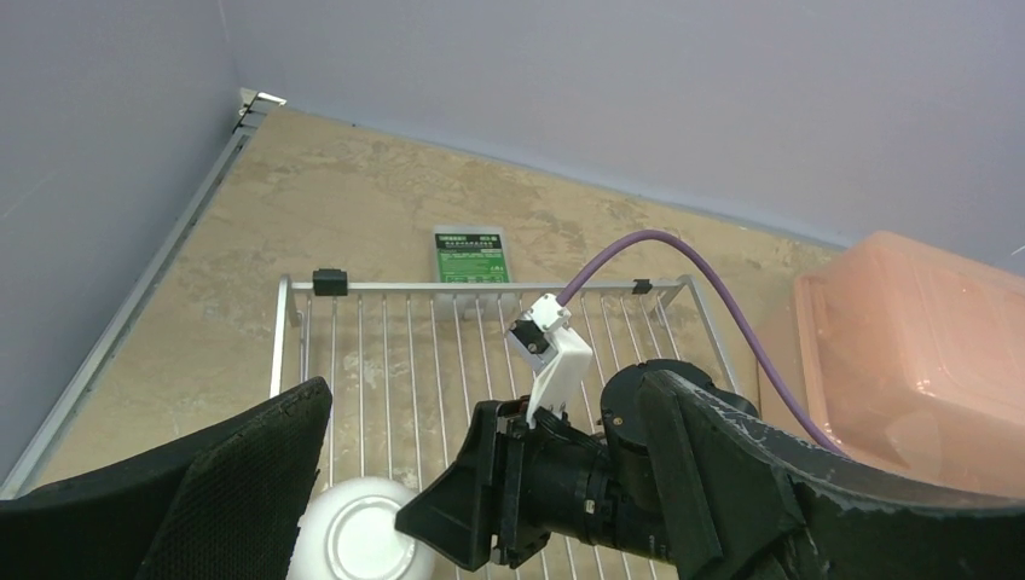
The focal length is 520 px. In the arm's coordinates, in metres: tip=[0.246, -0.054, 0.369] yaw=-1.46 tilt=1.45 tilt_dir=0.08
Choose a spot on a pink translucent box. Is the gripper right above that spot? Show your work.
Pink translucent box: at (891, 337)
Spot straight below the gripper: (409, 565)
Error right in the picture ≈ 0.374 m
Error up in the picture ≈ 0.160 m
Picture right, in the arm's axes = (cos(yaw), sin(yaw)) = (cos(-1.46), sin(-1.46)) = (0.111, -0.994)
Picture up, in the arm's axes = (-sin(yaw), cos(yaw)) = (0.994, 0.111)
Move = error right × picture right + error up × picture up = 0.374 × (0.111, -0.994) + 0.160 × (0.994, 0.111) = (0.201, -0.354) m
Target = tip + move = (0.246, -0.054) + (0.201, -0.354) = (0.447, -0.408) m
Length of the move = √(0.201² + (-0.354)²) = 0.407 m
Lined up (within 0.02 m)? 0.407 ≥ 0.02, so no
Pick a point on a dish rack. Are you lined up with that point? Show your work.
Dish rack: at (404, 344)
Spot straight below the gripper: (409, 565)
Error right in the picture ≈ -0.031 m
Error up in the picture ≈ 0.207 m
Picture right, in the arm's axes = (cos(yaw), sin(yaw)) = (cos(-1.46), sin(-1.46)) = (0.111, -0.994)
Picture up, in the arm's axes = (-sin(yaw), cos(yaw)) = (0.994, 0.111)
Move = error right × picture right + error up × picture up = -0.031 × (0.111, -0.994) + 0.207 × (0.994, 0.111) = (0.202, 0.054) m
Target = tip + move = (0.246, -0.054) + (0.202, 0.054) = (0.448, 0.000) m
Length of the move = √(0.202² + 0.054²) = 0.209 m
Lined up (within 0.02 m)? 0.209 ≥ 0.02, so no
